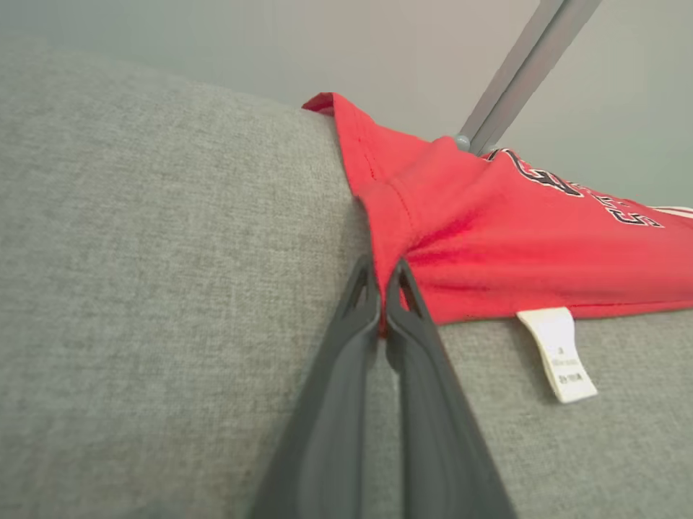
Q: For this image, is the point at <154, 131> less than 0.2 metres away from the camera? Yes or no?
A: yes
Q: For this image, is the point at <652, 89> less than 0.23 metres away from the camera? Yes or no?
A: no
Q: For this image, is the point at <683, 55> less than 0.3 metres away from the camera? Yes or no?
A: no
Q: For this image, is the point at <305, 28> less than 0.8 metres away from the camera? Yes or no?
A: yes
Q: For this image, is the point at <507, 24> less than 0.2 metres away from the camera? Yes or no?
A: no
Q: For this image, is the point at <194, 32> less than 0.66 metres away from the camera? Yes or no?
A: yes
